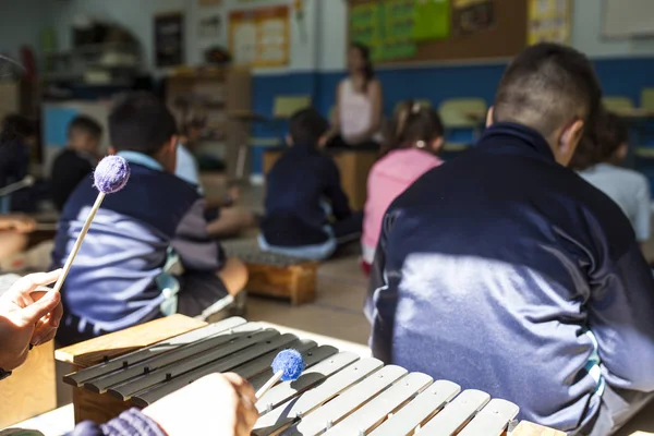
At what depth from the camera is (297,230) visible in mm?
4090

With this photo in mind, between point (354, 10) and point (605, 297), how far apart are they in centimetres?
774

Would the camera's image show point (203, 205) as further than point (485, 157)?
Yes

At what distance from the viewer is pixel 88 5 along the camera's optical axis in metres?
12.1

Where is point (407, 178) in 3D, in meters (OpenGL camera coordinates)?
(0.41, 0.20, -3.44)

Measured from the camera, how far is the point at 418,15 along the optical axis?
26.5 ft

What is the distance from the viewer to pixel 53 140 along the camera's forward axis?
11430 mm

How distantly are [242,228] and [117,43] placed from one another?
729 centimetres

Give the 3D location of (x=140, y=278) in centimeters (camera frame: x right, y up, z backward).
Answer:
(-62, -20, -223)

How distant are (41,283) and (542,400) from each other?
1.08m

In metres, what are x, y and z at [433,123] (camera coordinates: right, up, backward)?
(0.56, 0.50, -3.58)

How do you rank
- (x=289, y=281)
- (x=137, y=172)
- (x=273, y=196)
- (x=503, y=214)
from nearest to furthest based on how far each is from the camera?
(x=503, y=214) → (x=137, y=172) → (x=289, y=281) → (x=273, y=196)

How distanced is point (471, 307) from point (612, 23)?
241 inches

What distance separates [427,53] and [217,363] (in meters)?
7.09

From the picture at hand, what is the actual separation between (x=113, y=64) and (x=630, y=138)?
26.5 feet

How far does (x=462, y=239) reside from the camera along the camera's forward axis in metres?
1.57

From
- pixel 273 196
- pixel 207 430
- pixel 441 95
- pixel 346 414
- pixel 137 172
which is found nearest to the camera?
pixel 207 430

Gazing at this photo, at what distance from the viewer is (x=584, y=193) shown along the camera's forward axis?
1537 millimetres

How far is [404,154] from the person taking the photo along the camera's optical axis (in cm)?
348

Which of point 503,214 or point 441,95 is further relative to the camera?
point 441,95

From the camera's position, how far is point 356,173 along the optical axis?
240 inches

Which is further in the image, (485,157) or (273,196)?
(273,196)

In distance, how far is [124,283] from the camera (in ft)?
7.23
